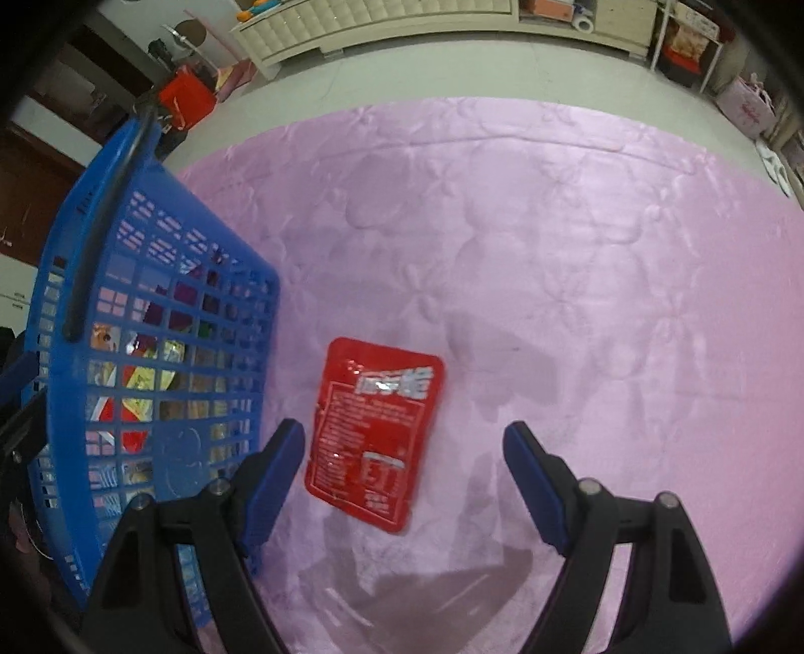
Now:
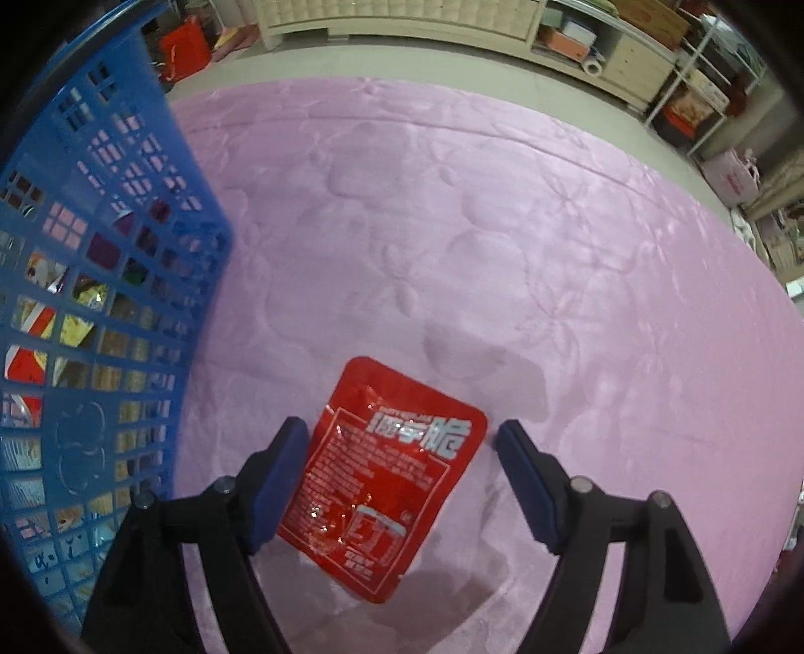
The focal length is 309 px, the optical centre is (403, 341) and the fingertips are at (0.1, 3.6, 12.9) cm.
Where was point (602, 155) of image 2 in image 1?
[593, 127]
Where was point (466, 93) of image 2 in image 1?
[452, 99]
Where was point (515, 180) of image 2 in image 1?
[510, 177]
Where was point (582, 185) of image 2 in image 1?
[575, 164]
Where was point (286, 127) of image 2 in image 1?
[300, 172]
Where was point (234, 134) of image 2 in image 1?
[258, 187]
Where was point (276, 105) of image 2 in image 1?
[287, 153]
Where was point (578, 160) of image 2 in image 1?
[569, 139]
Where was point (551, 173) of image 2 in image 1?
[543, 161]
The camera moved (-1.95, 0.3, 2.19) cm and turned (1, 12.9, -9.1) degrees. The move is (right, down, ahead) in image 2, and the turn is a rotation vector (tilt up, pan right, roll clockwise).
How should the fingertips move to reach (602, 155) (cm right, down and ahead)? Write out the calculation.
Same point in image 1: (593, 127)
Lens distortion: too large to triangulate
Depth by eye ≈ 14.5 cm
Right of the camera ≈ 13.2 cm
Down from the camera ≈ -12.3 cm
Offset = (right, down, depth) − fingertips = (13.2, -12.3, 14.5) − (0.1, 3.6, 12.9) = (13.1, -15.9, 1.6) cm
Between the fingers? no
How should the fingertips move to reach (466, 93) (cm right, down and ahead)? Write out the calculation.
Same point in image 1: (452, 99)
Lens distortion: too large to triangulate
Depth by eye ≈ 15.1 cm
Right of the camera ≈ 4.1 cm
Down from the camera ≈ -16.3 cm
Offset = (right, down, depth) − fingertips = (4.1, -16.3, 15.1) − (0.1, 3.6, 12.9) = (4.0, -19.9, 2.2) cm
Between the fingers? no
